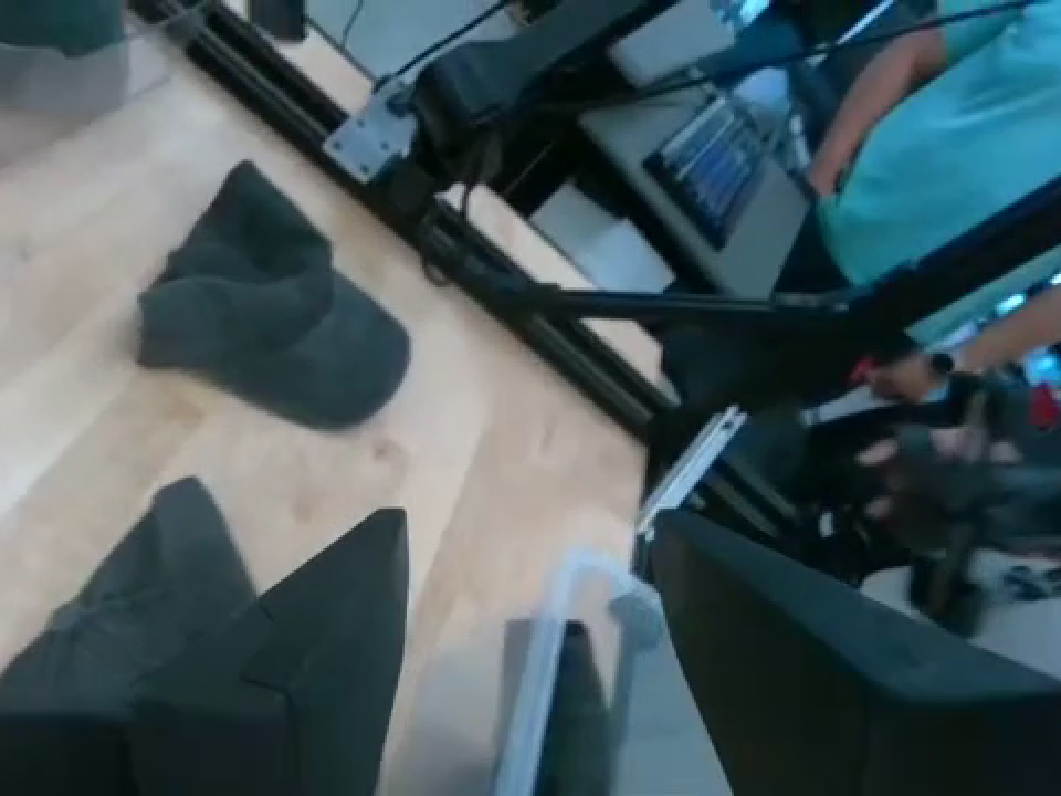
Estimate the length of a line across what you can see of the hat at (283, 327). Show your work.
Real span: about 17.6 cm
Edges: (177, 249), (386, 402)
Span in pixels = sqrt((386 - 177)^2 + (402 - 249)^2) = 259 px
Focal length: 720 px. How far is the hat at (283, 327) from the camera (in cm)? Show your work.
Distance from the camera = focal length * real span / span in pixels = 720 * 17.6 / 259 = 48.9 cm
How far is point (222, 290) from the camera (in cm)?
43.9
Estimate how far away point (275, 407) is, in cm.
48.3
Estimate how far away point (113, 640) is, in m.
0.340
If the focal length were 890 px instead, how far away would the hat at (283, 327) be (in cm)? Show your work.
Distance from the camera = focal length * real span / span in pixels = 890 * 17.6 / 259 = 60.5 cm
